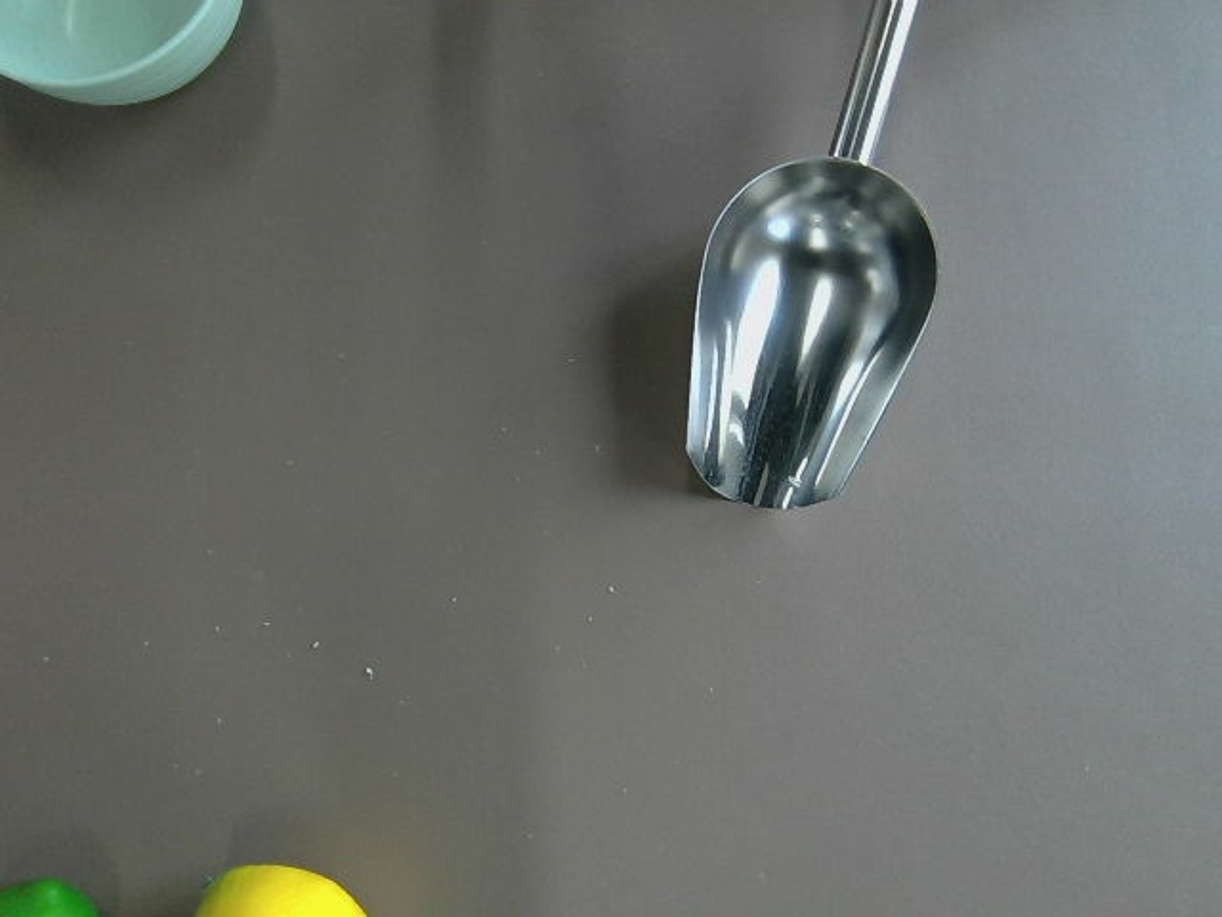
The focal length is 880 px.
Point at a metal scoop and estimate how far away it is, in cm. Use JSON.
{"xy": [821, 262], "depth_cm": 37.8}
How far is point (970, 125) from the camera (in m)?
0.408
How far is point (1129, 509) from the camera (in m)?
0.388
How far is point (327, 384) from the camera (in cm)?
40.5
